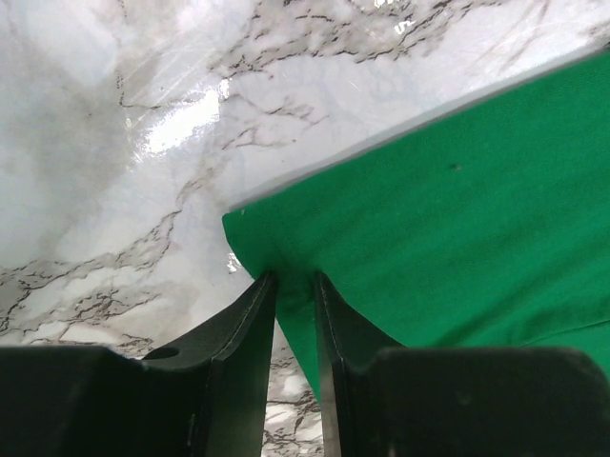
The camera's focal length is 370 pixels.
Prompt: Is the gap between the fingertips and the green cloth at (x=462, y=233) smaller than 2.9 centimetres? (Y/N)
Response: N.

